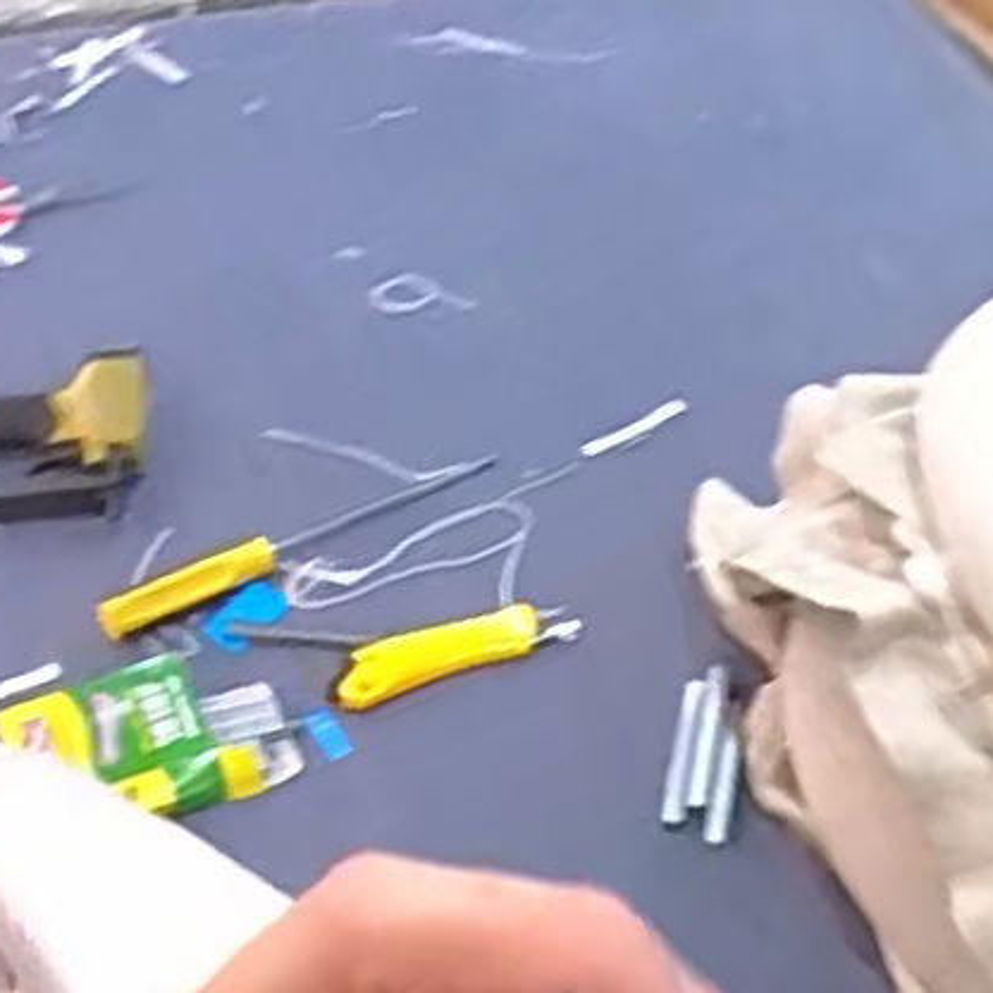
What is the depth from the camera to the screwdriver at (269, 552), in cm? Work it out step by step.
Edges: (99, 624), (496, 457)
Physical size parallel to the image plane ≈ 27.6 cm
Size in pixels = sqrt((496 - 99)^2 + (624 - 457)^2) = 431 px
Focal length ≈ 1560 px
Depth = focal length * physical size / size in pixels = 1560 * 27.6 / 431 = 99.9 cm
